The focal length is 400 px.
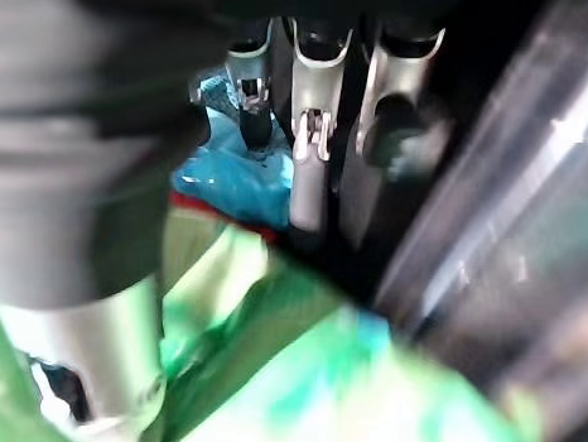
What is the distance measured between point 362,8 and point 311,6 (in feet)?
0.038

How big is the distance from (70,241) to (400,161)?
9.5cm

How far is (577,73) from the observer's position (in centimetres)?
10.0

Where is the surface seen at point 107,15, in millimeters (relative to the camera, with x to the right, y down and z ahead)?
(-20, -22, 42)

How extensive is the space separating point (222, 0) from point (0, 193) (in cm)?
4.4

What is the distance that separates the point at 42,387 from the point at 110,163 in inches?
1.75

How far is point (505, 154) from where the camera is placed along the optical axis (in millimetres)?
115

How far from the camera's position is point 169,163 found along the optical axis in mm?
58

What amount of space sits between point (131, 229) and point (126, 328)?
0.020 metres

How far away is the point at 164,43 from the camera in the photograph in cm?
4.9

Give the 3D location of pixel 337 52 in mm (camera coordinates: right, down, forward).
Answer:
(13, -51, 124)

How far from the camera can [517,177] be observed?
114mm

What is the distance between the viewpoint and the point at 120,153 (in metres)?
0.051

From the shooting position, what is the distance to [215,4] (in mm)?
58

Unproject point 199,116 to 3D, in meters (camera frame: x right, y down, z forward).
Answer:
(-0.015, -0.016, 0.061)

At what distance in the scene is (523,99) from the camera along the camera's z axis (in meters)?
0.109

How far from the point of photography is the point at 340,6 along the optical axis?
0.079 meters
